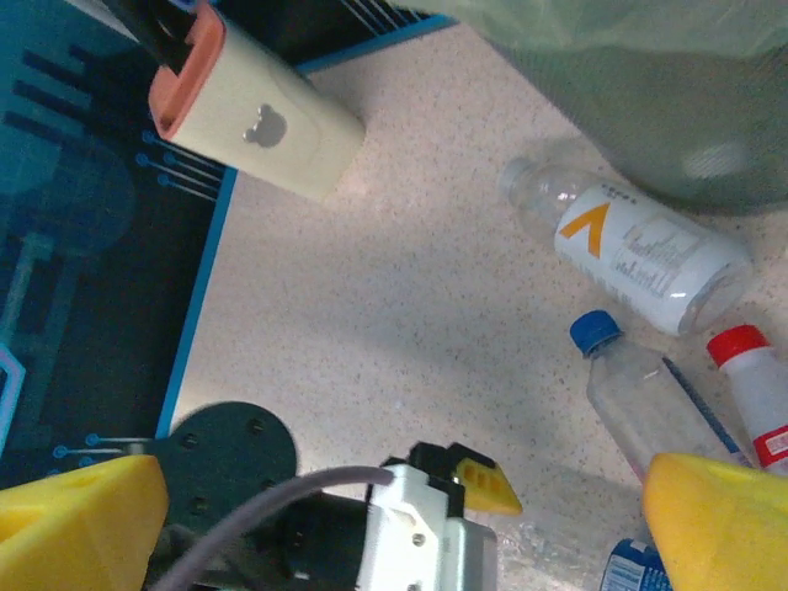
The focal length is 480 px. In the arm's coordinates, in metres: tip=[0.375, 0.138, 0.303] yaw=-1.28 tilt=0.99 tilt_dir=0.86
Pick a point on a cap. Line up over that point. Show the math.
Cap: at (740, 339)
Going straight down, the gripper lands at: (693, 465)
Error right in the image ≈ 0.042 m
Error up in the image ≈ 0.070 m
Image right, in the arm's axes = (cos(yaw), sin(yaw)) = (cos(-1.28), sin(-1.28)) = (0.287, -0.958)
Image up, in the arm's axes = (-sin(yaw), cos(yaw)) = (0.958, 0.287)
Move = error right × image right + error up × image up = 0.042 × (0.287, -0.958) + 0.070 × (0.958, 0.287) = (0.079, -0.020) m
Goal = tip + move = (0.375, 0.138) + (0.079, -0.020) = (0.454, 0.118) m
Distance to move = √(0.079² + (-0.020)²) = 0.081 m
Lined up before moving (within 0.02 m)? 0.081 ≥ 0.02, so no
